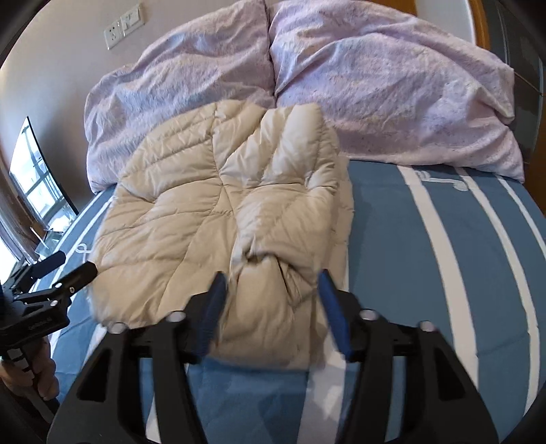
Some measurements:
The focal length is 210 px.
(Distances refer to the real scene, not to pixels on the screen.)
(1) Checking: how far is the point at 315,147 from the point at 152,213? Tell me briefly.
Solution: Just about 16.4 cm.
(2) For the log: distance between the bed @ 392,245 and the point at 392,262? Answer in a sentence.
Solution: It comes to 2.3 cm.
(3) How far back from the lens is the point at 238,372? Answer in a sentence.
Solution: The point at 238,372 sits about 13.9 cm away.
(4) Given the point at 197,348 and the point at 392,262, return the one farther from the camera. Answer in a sentence.
Solution: The point at 392,262 is deeper.
(5) I need to know: is the point at 108,117 nearer the camera than the bed @ 392,245 is? Return a boolean.
Solution: False
(6) what depth is the point at 315,147 at
Tell me briefly.
Solution: About 17.6 cm from the camera.
(7) Distance between the point at 238,372 and the point at 246,138 please
Tell me briefly.
Solution: About 21.4 cm, straight-line.
